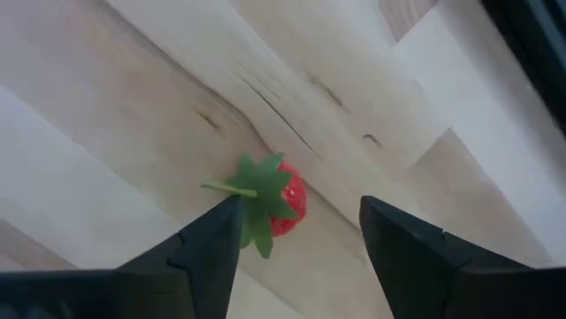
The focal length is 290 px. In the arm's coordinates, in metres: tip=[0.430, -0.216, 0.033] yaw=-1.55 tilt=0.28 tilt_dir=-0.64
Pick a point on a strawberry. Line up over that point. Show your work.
Strawberry: pixel (266, 182)
Going straight down, the gripper lands at: (297, 193)
Error right in the picture ≈ -0.014 m
Error up in the picture ≈ 0.005 m
Picture right, in the arm's axes = (cos(yaw), sin(yaw)) = (cos(-1.55), sin(-1.55)) = (0.021, -1.000)
Picture up, in the arm's axes = (-sin(yaw), cos(yaw)) = (1.000, 0.021)
Move = error right × picture right + error up × picture up = -0.014 × (0.021, -1.000) + 0.005 × (1.000, 0.021) = (0.005, 0.014) m
New position = tip + move = (0.430, -0.216) + (0.005, 0.014) = (0.435, -0.202) m
Distance to move = √(0.005² + 0.014²) = 0.015 m
Lined up to begin with (within 0.02 m)? 0.015 < 0.02, so yes
